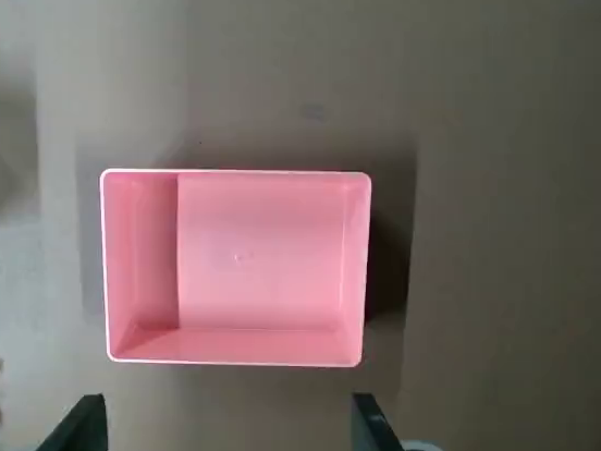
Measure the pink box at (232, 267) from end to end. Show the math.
Real span ≈ 32.0 cm
Edge pixels: (103, 265), (365, 270)
Apparent span = √((365 - 103)² + (270 - 265)²) = 262 px
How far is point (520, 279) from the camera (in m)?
0.609
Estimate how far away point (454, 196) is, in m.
0.593
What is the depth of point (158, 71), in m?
0.576
